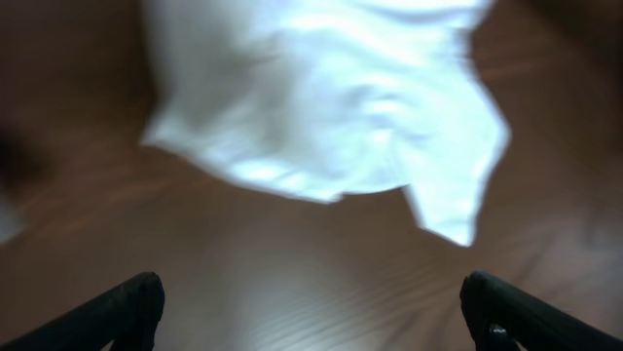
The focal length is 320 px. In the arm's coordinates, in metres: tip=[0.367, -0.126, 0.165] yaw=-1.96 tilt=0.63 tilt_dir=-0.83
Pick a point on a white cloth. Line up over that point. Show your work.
White cloth: at (325, 105)
Spot straight below the gripper: (248, 237)
Error right in the image ≈ 0.065 m
Error up in the image ≈ 0.118 m
Image right, in the arm's axes = (cos(yaw), sin(yaw)) = (cos(-1.96), sin(-1.96)) = (-0.379, -0.925)
Image up, in the arm's axes = (-sin(yaw), cos(yaw)) = (0.925, -0.379)
Move = error right × image right + error up × image up = 0.065 × (-0.379, -0.925) + 0.118 × (0.925, -0.379) = (0.085, -0.105) m
Goal = tip + move = (0.367, -0.126) + (0.085, -0.105) = (0.452, -0.231) m
Distance to move = √(0.085² + (-0.105)²) = 0.135 m
Lined up before the move (within 0.02 m)? 0.135 ≥ 0.02, so no
